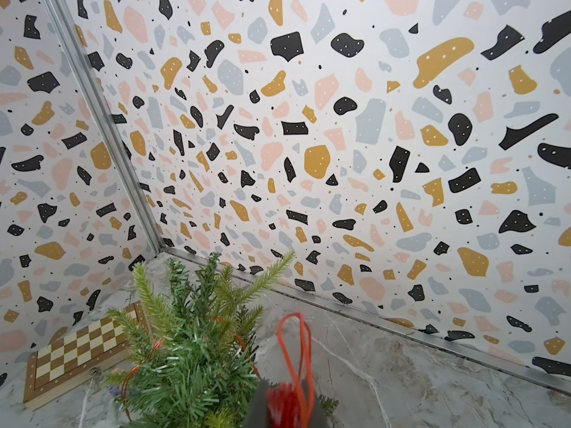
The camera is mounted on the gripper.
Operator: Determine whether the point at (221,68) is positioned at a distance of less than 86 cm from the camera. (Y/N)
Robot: Y
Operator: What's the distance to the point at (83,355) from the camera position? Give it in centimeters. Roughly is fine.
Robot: The estimated depth of the point at (83,355) from the camera is 61 cm.
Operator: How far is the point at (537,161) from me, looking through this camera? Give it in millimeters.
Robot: The point at (537,161) sits 399 mm from the camera.
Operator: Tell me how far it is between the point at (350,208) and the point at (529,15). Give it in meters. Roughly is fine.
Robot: Measured in 3D, the distance from the point at (350,208) to the point at (529,15) is 0.34 m.
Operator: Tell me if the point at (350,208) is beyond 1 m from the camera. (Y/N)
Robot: N
